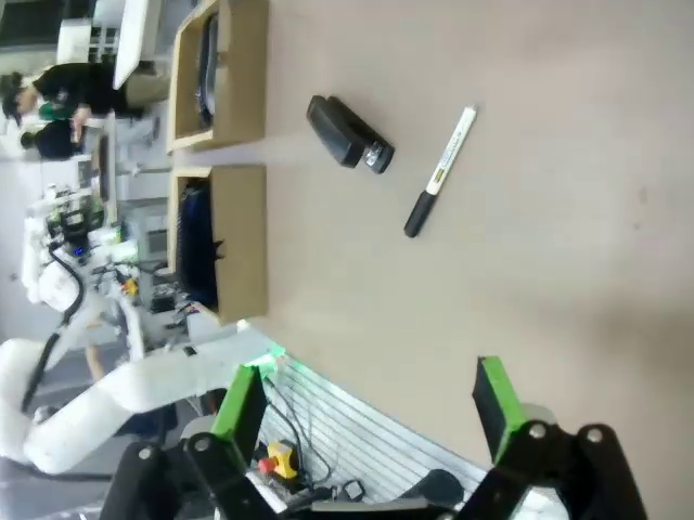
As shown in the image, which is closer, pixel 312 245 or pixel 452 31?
pixel 452 31

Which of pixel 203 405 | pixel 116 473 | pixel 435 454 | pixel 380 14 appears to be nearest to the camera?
pixel 116 473

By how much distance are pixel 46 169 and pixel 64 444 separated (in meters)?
5.888

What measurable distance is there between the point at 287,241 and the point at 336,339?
15.9cm

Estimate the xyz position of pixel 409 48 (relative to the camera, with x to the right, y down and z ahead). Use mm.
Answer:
(63, -221, 345)

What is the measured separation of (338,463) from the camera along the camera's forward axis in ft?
2.616

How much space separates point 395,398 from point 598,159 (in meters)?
0.332

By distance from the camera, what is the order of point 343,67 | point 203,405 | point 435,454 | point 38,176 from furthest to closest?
point 38,176 > point 203,405 > point 435,454 > point 343,67

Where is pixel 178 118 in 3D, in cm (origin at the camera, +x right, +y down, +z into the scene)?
(-31.0, -27.5, 63.4)

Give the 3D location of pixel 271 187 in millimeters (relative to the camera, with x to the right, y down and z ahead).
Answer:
(-113, -120, 565)

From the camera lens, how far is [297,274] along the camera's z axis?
549mm

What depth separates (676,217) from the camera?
199mm

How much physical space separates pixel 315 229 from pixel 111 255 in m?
1.986

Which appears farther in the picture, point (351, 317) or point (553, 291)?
point (351, 317)

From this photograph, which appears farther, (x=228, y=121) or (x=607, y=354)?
(x=228, y=121)

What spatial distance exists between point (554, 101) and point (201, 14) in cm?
57.0

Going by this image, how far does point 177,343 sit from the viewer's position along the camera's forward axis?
2322 mm

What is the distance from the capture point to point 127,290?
215.6cm

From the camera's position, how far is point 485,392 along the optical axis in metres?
0.122

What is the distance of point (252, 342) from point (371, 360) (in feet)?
1.695

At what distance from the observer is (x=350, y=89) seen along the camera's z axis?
0.415 meters

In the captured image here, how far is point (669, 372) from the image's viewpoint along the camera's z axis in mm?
211

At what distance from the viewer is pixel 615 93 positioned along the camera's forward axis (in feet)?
0.706
